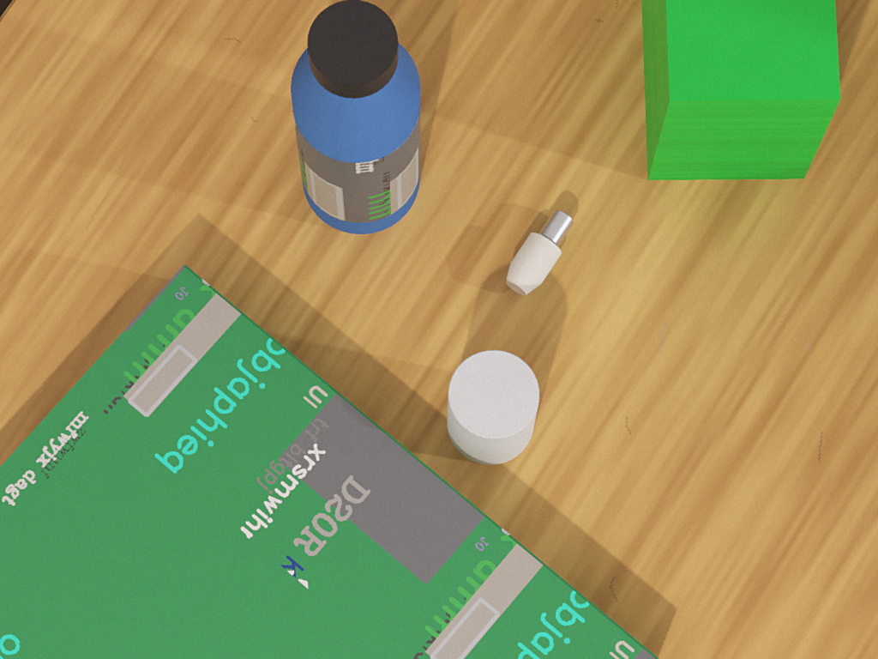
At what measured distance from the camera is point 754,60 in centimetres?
91.9

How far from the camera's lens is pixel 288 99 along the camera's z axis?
3.308 ft

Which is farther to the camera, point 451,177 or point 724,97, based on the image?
point 451,177

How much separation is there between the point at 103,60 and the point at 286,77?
0.234ft

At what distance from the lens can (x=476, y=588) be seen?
3.058 ft

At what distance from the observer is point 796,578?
3.155ft

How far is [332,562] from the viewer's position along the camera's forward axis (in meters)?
0.93

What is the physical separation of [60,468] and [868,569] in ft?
0.98

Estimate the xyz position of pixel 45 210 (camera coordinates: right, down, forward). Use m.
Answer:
(-0.150, -0.045, 0.996)

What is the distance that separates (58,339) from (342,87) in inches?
7.23

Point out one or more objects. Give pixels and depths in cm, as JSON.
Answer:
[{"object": "plug", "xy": [538, 254], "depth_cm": 97.8}]

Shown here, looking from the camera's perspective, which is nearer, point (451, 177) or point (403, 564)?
point (403, 564)

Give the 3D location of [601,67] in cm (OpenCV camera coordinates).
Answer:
(6.3, -10.1, 101.3)

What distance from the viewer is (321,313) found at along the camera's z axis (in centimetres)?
98.6

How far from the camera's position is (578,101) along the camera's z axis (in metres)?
1.01

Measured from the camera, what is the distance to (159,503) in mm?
939

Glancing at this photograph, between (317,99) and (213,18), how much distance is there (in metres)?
0.15
